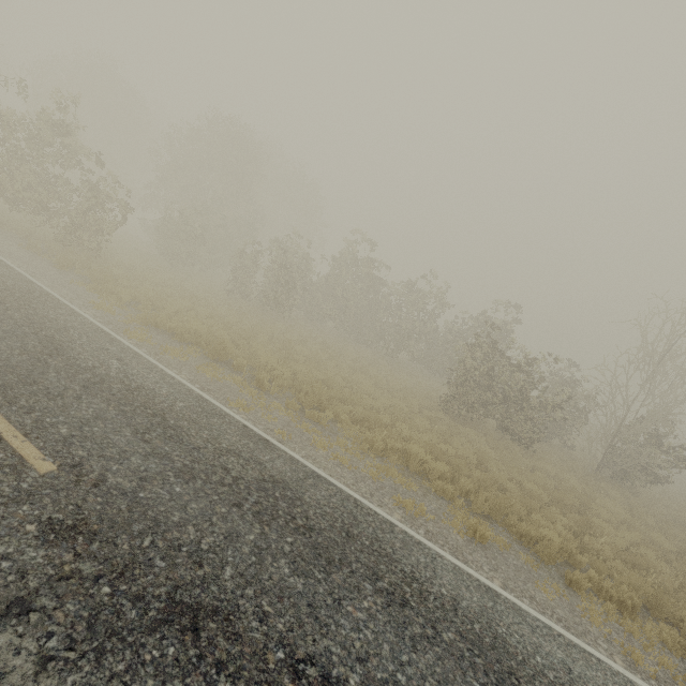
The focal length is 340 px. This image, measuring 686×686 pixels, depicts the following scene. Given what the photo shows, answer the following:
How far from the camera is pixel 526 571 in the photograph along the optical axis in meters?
6.86

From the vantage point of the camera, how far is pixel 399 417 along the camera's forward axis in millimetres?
12500

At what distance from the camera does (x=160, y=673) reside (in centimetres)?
272

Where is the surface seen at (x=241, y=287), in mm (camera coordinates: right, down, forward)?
(-6358, -3465, 21531)

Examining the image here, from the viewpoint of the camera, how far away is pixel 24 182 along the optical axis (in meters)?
13.6

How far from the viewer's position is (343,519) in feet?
18.4

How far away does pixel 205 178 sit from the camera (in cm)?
2950

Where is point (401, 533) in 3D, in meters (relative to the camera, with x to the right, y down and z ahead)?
(1.02, 3.33, 6.00)

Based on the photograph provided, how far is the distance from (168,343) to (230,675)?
8.99 meters

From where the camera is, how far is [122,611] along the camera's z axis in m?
3.01

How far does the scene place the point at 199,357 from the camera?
10.3 meters

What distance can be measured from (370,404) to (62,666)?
11.4m

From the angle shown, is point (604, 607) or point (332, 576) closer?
point (332, 576)

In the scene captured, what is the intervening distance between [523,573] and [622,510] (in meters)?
9.05

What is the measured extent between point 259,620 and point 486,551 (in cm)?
529

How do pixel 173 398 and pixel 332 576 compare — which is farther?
pixel 173 398

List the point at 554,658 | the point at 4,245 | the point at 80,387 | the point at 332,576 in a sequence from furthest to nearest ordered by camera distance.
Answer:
1. the point at 4,245
2. the point at 80,387
3. the point at 554,658
4. the point at 332,576

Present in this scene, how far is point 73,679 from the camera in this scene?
2.49 meters

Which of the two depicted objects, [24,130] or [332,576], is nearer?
[332,576]

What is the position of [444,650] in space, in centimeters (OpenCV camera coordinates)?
(119, 362, 404)

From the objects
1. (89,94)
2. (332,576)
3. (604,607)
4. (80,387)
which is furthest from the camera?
(89,94)
